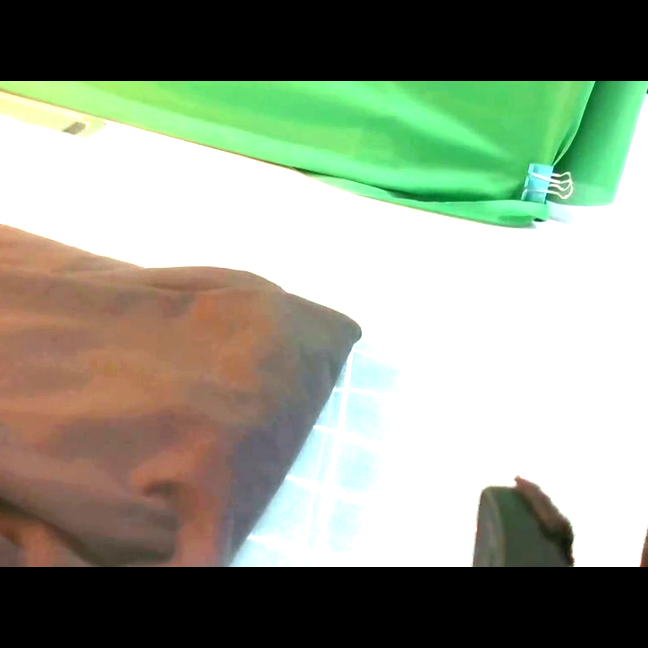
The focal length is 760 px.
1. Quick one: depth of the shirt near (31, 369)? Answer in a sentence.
In this image, the depth of the shirt near (31, 369) is roughly 34.2 cm.
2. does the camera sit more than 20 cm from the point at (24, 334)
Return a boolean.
true
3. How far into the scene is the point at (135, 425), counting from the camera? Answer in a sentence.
The estimated depth of the point at (135, 425) from the camera is 32.4 cm.
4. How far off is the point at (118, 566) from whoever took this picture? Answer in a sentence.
From where the picture was taken, the point at (118, 566) is about 27.3 cm away.
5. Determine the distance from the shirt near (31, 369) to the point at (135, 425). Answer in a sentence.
The point at (135, 425) lies at a distance from the shirt near (31, 369) of about 5.9 cm.
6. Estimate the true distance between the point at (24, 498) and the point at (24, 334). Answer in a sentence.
As the crow flies, the point at (24, 498) to the point at (24, 334) is 11.1 cm.
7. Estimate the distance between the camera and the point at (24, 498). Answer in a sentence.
The camera sees the point at (24, 498) at a depth of 27.5 cm.
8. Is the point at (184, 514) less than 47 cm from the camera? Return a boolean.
true
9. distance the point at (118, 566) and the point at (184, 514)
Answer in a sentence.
Between the point at (118, 566) and the point at (184, 514), the distance is 3.0 cm.
